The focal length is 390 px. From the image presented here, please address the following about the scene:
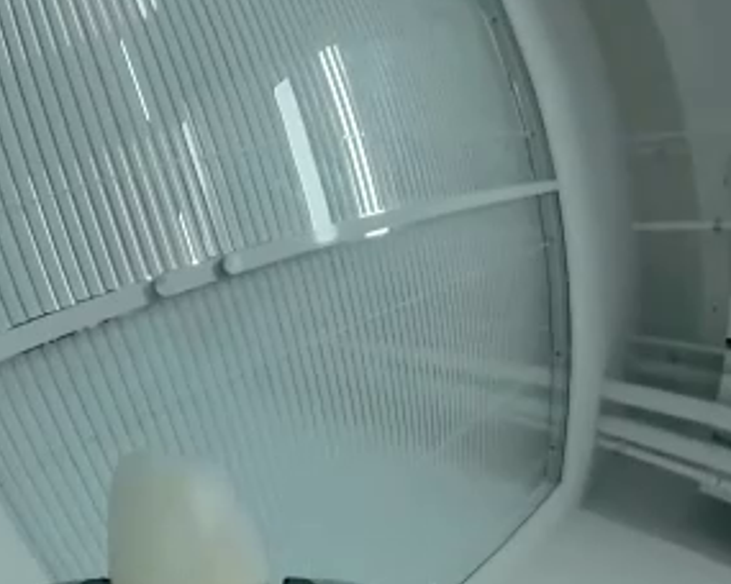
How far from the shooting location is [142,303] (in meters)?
0.461

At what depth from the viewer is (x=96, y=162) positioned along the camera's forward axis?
1.461 ft

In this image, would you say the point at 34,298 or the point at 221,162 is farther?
the point at 221,162

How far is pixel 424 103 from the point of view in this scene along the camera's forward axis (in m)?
0.945

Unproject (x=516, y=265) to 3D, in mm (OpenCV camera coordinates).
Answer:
(442, -86, 1224)

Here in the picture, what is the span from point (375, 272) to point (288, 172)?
0.254m

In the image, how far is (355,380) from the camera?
2.467 ft

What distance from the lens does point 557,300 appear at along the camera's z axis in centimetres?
142.9

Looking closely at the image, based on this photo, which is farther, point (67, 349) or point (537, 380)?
point (537, 380)

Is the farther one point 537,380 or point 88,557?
point 537,380

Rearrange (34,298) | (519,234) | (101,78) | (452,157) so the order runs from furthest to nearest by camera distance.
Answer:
(519,234) → (452,157) → (101,78) → (34,298)

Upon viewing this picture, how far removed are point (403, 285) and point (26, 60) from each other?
2.501 ft

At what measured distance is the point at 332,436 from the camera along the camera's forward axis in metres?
0.711

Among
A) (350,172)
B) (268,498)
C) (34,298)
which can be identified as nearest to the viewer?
(34,298)

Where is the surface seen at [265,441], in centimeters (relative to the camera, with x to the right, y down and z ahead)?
(-15.8, 25.2, 61.1)

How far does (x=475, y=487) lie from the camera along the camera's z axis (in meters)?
1.098

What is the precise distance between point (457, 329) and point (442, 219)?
258mm

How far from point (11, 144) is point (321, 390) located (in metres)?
0.629

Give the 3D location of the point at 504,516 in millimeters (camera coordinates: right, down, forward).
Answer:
(529, 728, 1265)

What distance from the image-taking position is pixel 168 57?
0.528 meters

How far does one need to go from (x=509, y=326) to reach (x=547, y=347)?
0.306m

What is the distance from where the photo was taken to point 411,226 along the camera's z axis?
34.44 inches

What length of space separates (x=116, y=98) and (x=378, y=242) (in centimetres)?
52.1
